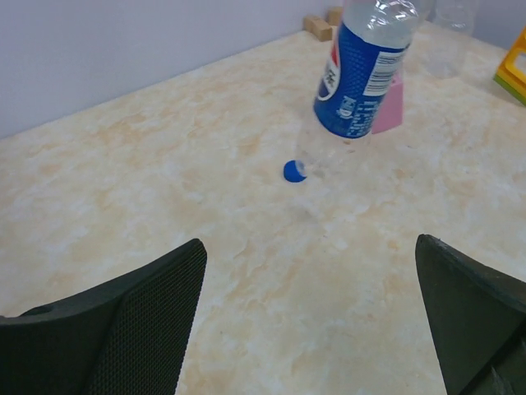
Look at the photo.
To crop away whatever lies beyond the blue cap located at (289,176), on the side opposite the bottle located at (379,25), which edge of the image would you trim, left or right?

left

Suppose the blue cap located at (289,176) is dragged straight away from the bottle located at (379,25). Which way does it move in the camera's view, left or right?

left

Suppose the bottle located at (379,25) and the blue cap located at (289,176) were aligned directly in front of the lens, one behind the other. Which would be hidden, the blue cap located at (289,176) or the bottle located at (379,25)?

the blue cap

